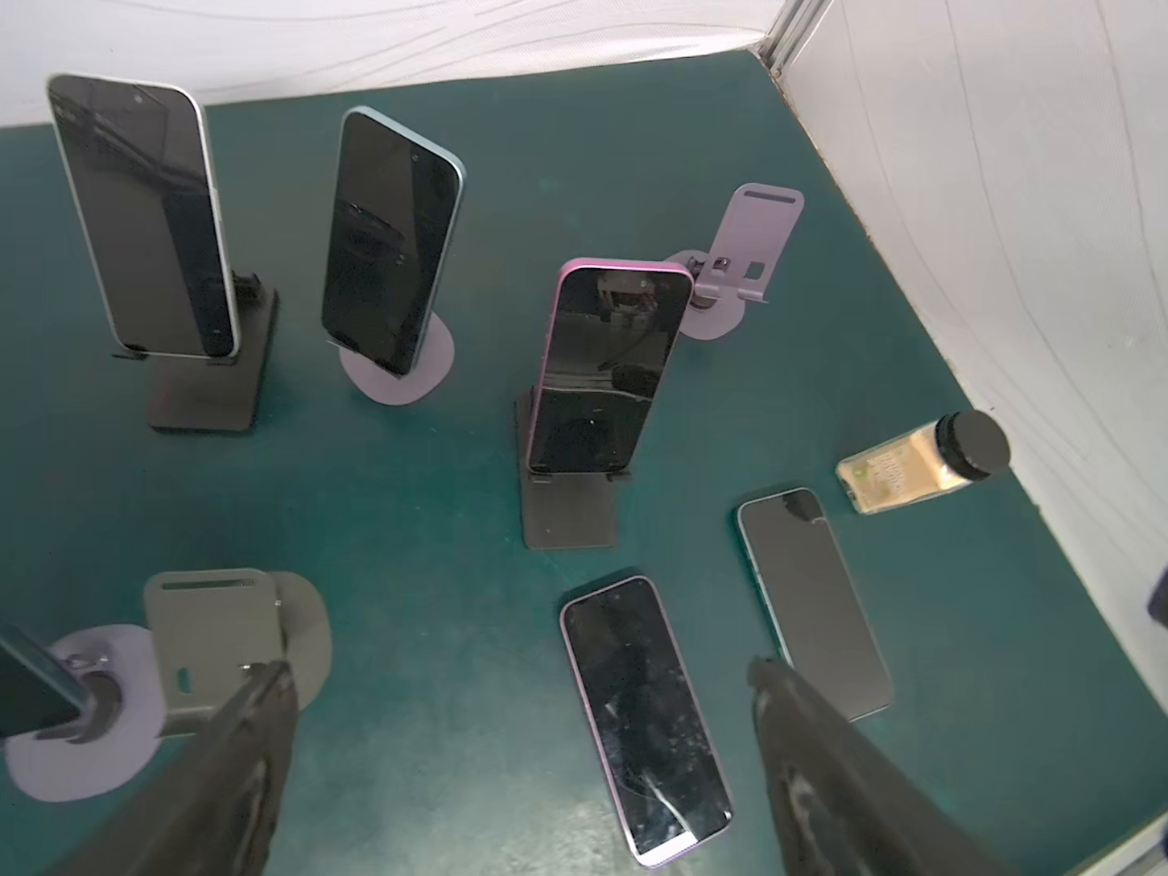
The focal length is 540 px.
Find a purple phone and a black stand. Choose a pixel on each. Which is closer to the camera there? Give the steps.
Purple phone: at (620, 304), depth ≈ 27.6 cm
Black stand: at (566, 502), depth ≈ 39.5 cm
Depths: 27.6 < 39.5
Closer: purple phone
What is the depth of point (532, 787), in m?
0.333
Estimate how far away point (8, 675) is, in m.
0.228
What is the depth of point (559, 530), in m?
0.387
